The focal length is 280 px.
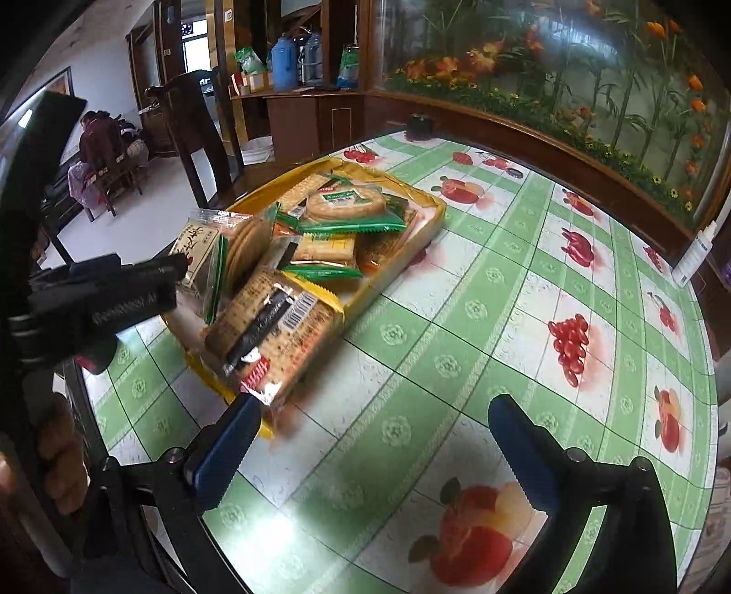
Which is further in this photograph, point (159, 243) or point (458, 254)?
point (159, 243)

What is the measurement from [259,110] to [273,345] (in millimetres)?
2119

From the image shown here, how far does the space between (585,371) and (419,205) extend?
258 mm

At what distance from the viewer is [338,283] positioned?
0.22 m

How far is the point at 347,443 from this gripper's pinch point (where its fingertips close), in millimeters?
74

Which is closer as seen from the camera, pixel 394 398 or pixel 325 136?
pixel 394 398

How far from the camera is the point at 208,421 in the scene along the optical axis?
179mm

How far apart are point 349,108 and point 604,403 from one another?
5.039 feet

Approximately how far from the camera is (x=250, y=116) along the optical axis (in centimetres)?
150.7

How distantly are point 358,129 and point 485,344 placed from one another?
4.788 ft

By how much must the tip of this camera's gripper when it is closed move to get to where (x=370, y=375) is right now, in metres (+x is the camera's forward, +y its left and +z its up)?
(0.081, 0.003, -0.010)

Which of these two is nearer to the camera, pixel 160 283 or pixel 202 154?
pixel 160 283

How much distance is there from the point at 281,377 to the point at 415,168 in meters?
0.41

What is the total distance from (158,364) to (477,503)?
28.8 cm

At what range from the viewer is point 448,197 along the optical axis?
0.37 metres

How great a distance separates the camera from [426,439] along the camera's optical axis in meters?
0.18

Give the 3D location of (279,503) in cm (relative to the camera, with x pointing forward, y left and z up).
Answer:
(15.0, 6.3, -12.7)

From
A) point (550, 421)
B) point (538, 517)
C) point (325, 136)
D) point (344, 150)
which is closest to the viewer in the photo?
point (538, 517)

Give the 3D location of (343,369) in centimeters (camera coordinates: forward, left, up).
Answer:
(21.3, 2.2, -4.3)

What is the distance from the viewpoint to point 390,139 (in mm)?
520

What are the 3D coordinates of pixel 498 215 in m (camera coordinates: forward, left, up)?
(0.352, -0.178, 0.139)

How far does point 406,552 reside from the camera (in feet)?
0.43

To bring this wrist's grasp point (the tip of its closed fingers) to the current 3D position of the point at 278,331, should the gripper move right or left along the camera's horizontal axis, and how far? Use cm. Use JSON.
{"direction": "left", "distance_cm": 6.0}

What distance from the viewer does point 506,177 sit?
44.4cm

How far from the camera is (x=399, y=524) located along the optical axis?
0.14m

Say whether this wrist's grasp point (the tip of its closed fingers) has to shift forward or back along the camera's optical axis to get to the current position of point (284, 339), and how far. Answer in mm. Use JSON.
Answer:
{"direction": "forward", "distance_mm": 36}

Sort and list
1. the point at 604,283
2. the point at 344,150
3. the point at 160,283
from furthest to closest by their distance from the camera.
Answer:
the point at 344,150 > the point at 604,283 > the point at 160,283
